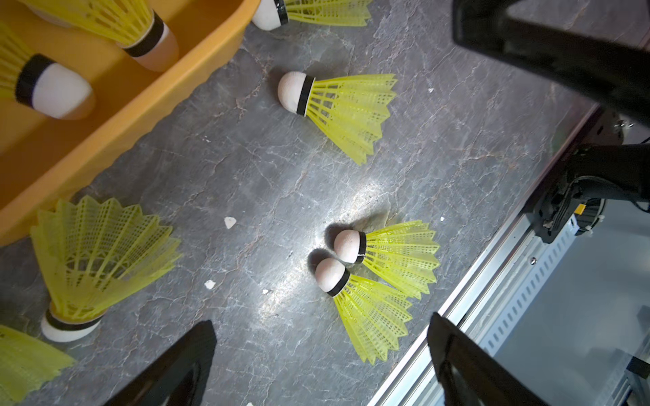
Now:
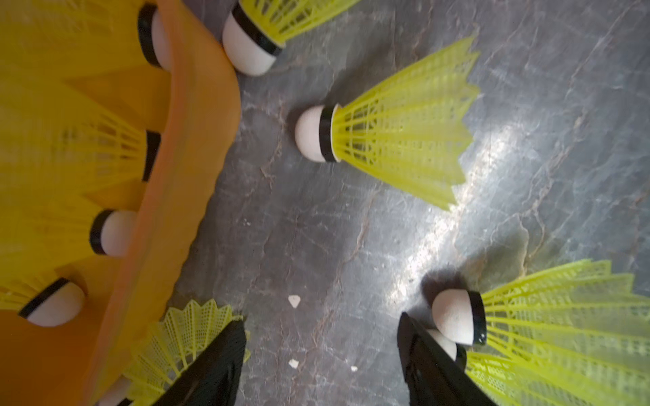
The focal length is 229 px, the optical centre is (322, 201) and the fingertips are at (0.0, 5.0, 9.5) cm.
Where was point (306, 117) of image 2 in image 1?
[293, 74]
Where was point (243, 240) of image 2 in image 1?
[197, 154]
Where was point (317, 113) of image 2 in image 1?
[302, 75]
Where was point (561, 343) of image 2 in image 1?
[398, 262]
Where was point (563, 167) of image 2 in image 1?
[410, 172]
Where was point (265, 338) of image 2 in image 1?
[187, 256]
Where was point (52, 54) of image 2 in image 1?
out of view
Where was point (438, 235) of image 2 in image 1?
[346, 194]
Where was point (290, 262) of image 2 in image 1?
[237, 186]
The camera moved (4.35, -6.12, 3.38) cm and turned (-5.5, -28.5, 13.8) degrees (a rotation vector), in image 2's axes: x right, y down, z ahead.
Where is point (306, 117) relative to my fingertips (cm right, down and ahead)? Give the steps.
In image 1: (293, 74)
Lens distortion: small
Corrected for the turn = (293, 74) rotated by (5.5, 28.5, -13.8) degrees = (375, 36)
Parallax in y = 36 - 117 = -81 px
Pixels from centre = 36 - 201 = -165 px
Depth = (focal length × move down - pixels from centre × move ahead) / parallax = (229 × (-6.12) - (-165) × 3.38) / (-81) = (-1401.48 - (-557.7)) / (-81) = -843.78 / (-81) = 10.4 cm
Right of the camera ≈ -0.7 cm
Down from the camera ≈ -3.6 cm
Offset = (right, down, depth) - fingertips = (-0.7, -3.6, 10.4) - (0.0, 5.0, 9.5) = (-0.7, -8.6, 0.9) cm
Between the fingers? no
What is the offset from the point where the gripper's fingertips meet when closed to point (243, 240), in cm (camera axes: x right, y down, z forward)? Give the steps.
In image 1: (197, 154)
Lens distortion: small
Corrected for the turn = (197, 154) rotated by (5.5, 28.5, -13.8) degrees = (311, 153)
Parallax in y = 153 - 240 = -87 px
Pixels from centre = 153 - 201 = -48 px
Depth = (focal length × move down - pixels from centre × move ahead) / parallax = (229 × (-6.12) - (-48) × 3.38) / (-87) = (-1401.48 - (-162.24)) / (-87) = -1239.24 / (-87) = 14.2 cm
Right of the camera = (x - centre x) × depth / focal length = (243 - 322) × 14.2 / 229 = -4.9 cm
Down from the camera = (y - centre y) × depth / focal length = (240 - 201) × 14.2 / 229 = 2.4 cm
Offset = (right, down, depth) - fingertips = (-4.9, 2.4, 14.2) - (0.0, 5.0, 9.5) = (-4.9, -2.6, 4.7) cm
Between the fingers? no
